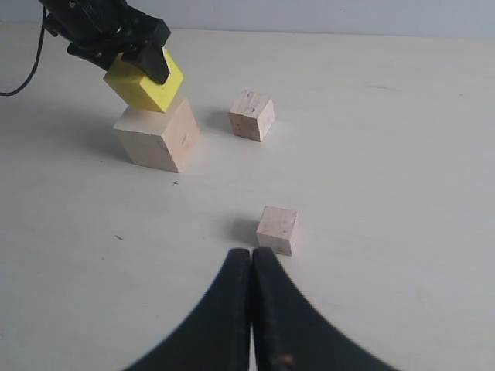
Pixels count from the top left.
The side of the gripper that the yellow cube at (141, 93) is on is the left.
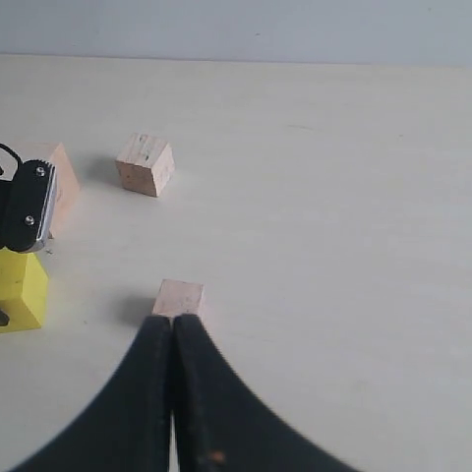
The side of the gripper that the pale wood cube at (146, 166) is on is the left.
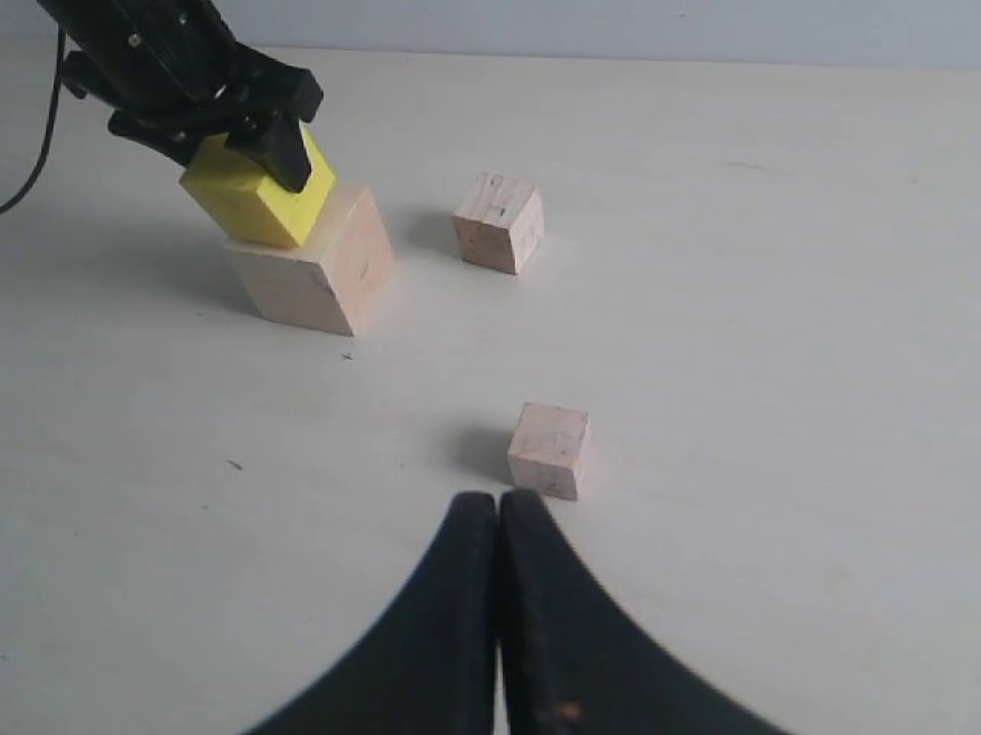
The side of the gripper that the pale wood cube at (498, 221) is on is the right.
